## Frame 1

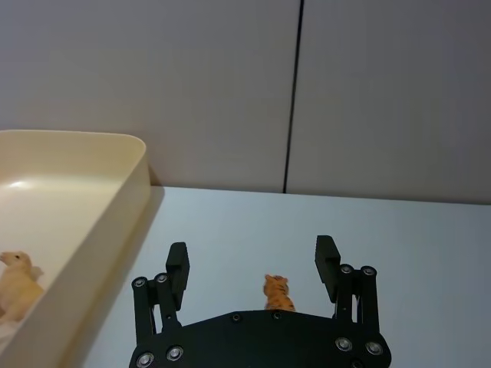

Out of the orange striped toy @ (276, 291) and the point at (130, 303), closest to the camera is the orange striped toy @ (276, 291).
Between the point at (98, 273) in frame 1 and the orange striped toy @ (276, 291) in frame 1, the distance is 17 cm.
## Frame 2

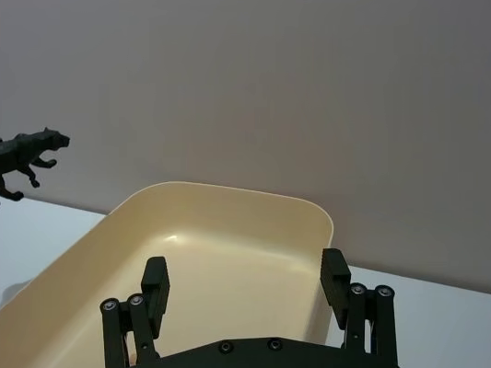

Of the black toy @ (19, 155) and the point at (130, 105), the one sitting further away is the point at (130, 105).
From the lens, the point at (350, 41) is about 31 cm away.
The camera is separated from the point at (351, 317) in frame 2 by 14 cm.
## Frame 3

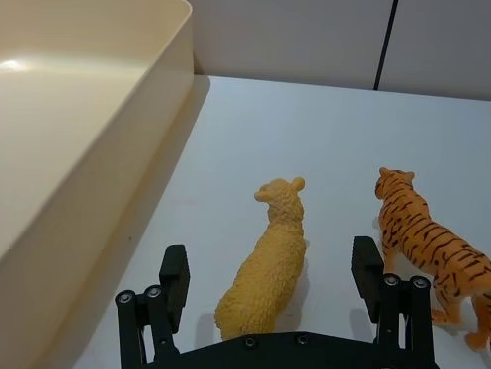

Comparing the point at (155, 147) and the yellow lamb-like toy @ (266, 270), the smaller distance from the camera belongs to the yellow lamb-like toy @ (266, 270).
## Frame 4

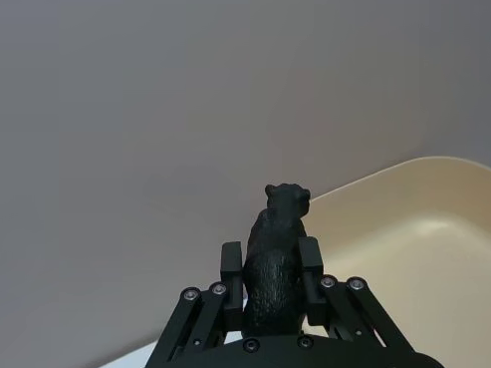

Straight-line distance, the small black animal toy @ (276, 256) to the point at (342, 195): 21 cm.
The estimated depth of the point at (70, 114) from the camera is 23 cm.
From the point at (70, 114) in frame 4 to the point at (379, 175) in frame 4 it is 27 cm.
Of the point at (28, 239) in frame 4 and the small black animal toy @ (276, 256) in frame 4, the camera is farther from the point at (28, 239) in frame 4.
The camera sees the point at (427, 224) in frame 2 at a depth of 37 cm.
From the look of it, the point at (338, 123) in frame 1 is 39 cm from the camera.
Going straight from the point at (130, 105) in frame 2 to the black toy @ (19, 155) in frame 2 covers 15 cm.
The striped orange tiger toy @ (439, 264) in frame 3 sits 19 cm from the camera.
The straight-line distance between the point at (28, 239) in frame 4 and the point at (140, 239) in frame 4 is 8 cm.
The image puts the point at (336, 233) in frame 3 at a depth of 27 cm.
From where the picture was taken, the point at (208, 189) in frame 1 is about 44 cm away.
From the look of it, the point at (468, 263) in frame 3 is 18 cm from the camera.
